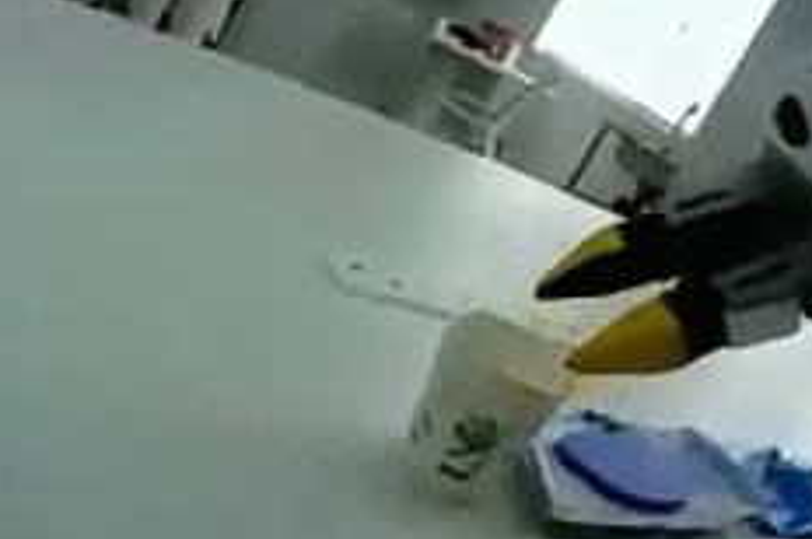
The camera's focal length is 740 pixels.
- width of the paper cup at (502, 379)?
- The paper cup at (502, 379): about 56 mm.
